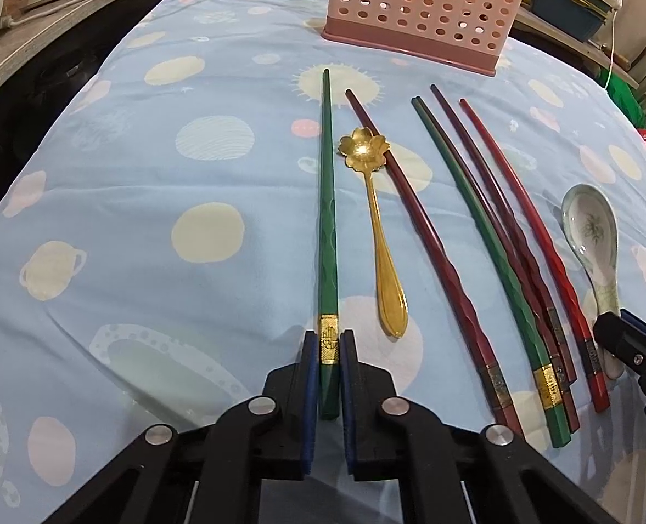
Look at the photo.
spatial distance the spot at x=194, y=384 to the spot at x=119, y=363 (centimeters):
3.4
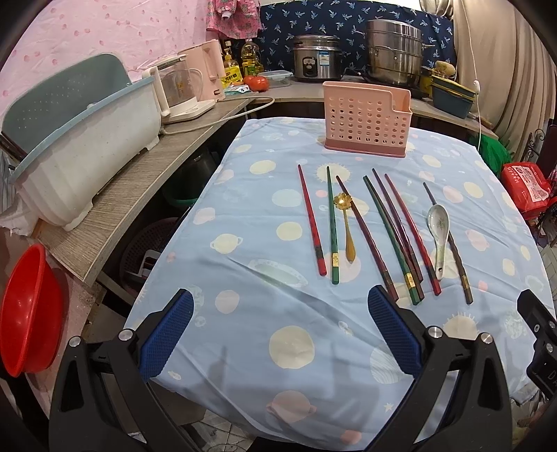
spatial distance the spot at x=370, y=202 to the spot at x=160, y=222 (centimeters):
62.1
